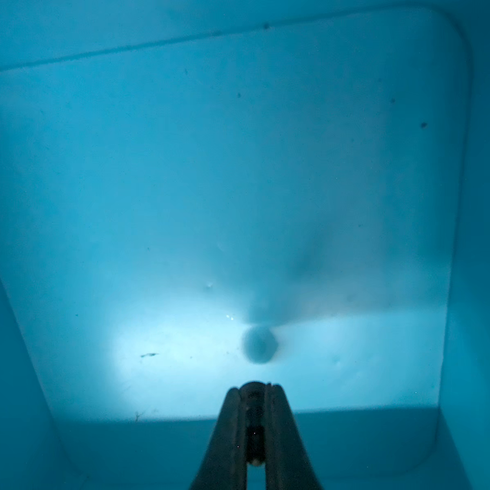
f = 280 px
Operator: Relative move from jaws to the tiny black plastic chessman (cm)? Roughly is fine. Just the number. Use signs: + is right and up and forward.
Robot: (+0, +0, -1)
